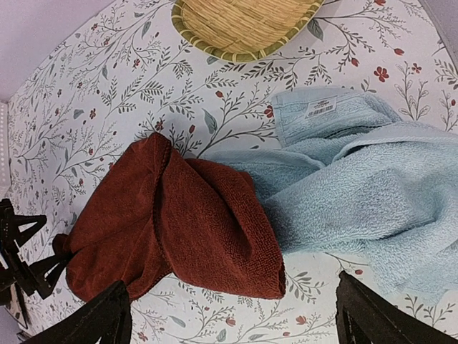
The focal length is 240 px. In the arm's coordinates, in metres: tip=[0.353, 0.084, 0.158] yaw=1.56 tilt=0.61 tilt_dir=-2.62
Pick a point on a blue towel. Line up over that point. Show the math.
Blue towel: at (360, 180)
Spot straight below the gripper: (261, 261)
Offset right in the image ≈ 0.066 m
Offset up in the image ≈ 0.048 m
Image right, in the arm's axes = (cos(yaw), sin(yaw)) = (cos(1.56), sin(1.56)) = (0.011, 1.000)
Image up, in the arm's axes = (-sin(yaw), cos(yaw)) = (-1.000, 0.011)
Move = offset right * image right + offset up * image up = 0.066 * (0.011, 1.000) + 0.048 * (-1.000, 0.011) = (-0.047, 0.067) m
New position = tip + move = (0.353, 0.084) + (-0.047, 0.067) = (0.306, 0.151) m
Length of the move = sqrt((-0.047)^2 + 0.067^2) = 0.082 m
Lined up to begin with (within 0.02 m)? 0.082 >= 0.02, so no
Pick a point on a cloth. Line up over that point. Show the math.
Cloth: at (166, 214)
Spot straight below the gripper: (261, 261)
Offset right in the image ≈ -0.093 m
Offset up in the image ≈ 0.024 m
Image right, in the arm's axes = (cos(yaw), sin(yaw)) = (cos(1.56), sin(1.56)) = (0.011, 1.000)
Image up, in the arm's axes = (-sin(yaw), cos(yaw)) = (-1.000, 0.011)
Move = offset right * image right + offset up * image up = -0.093 * (0.011, 1.000) + 0.024 * (-1.000, 0.011) = (-0.025, -0.093) m
New position = tip + move = (0.353, 0.084) + (-0.025, -0.093) = (0.328, -0.009) m
Length of the move = sqrt((-0.025)^2 + (-0.093)^2) = 0.096 m
Lined up to begin with (within 0.02 m)? 0.096 >= 0.02, so no
